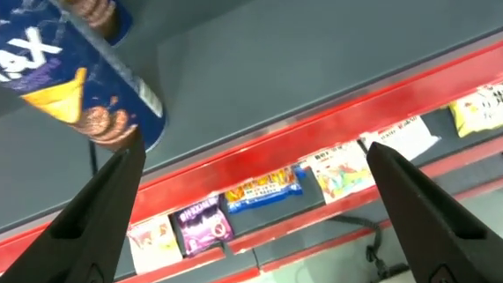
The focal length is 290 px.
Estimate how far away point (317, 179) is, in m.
0.609
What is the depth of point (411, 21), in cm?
24.0
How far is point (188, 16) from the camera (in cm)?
30.6
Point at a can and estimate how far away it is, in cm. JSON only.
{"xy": [24, 40], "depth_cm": 14.3}
